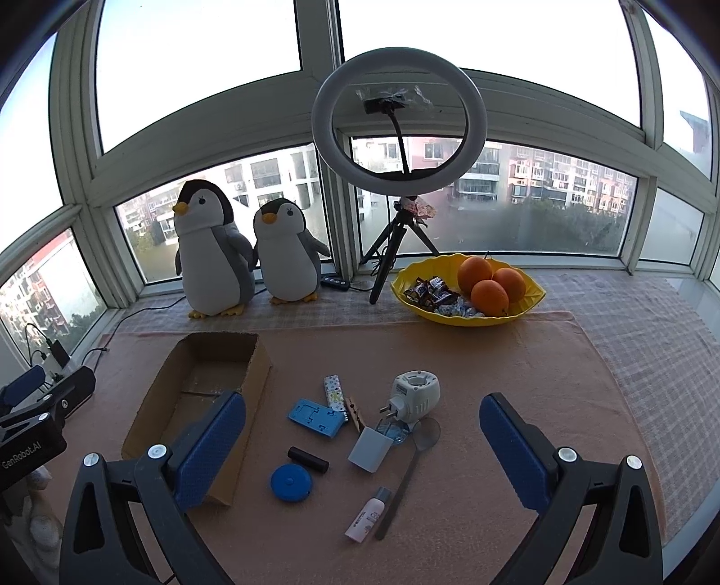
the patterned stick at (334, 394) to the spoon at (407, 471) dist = 14.8 cm
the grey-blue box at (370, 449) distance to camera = 29.2 cm
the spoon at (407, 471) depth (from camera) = 29.0 cm
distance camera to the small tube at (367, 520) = 23.4 cm
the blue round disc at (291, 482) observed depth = 27.6 cm
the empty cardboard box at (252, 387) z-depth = 36.1 cm
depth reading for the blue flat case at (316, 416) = 35.1 cm
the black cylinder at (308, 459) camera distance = 29.9 cm
